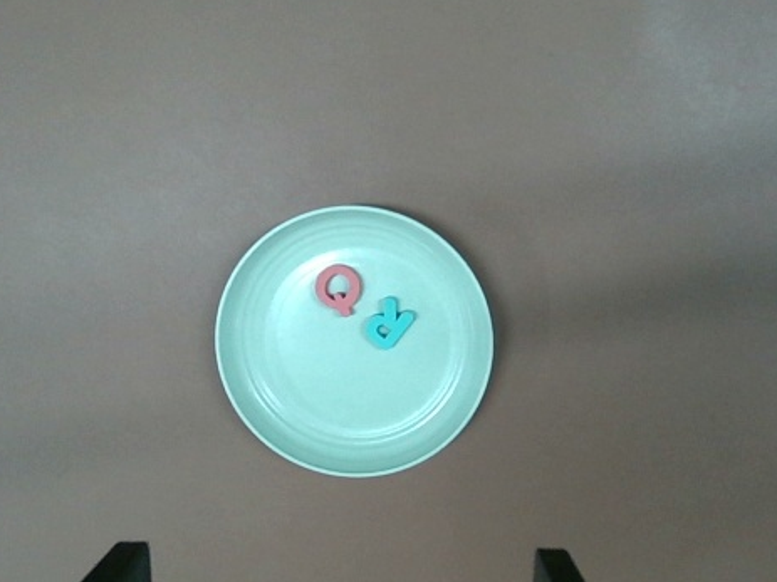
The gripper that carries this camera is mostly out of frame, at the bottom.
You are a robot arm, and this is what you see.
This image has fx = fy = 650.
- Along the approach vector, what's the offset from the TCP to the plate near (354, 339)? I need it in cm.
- Approx. 32.5 cm
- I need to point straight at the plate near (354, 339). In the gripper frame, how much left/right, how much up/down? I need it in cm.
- 1.2 cm left and 3.0 cm up
